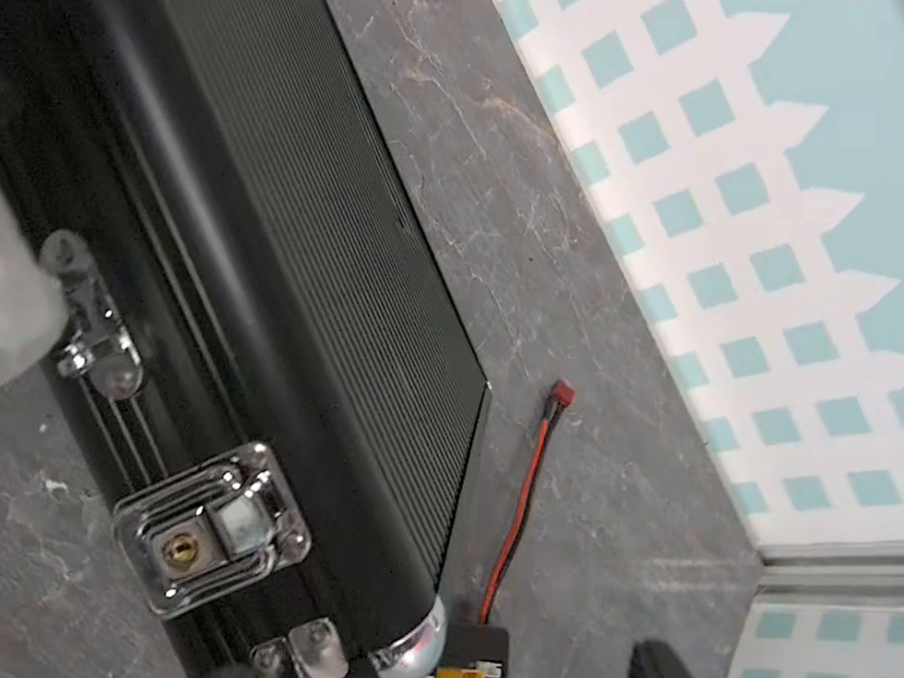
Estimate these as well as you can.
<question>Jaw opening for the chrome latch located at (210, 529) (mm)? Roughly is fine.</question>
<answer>Around 36 mm, I'd say.</answer>
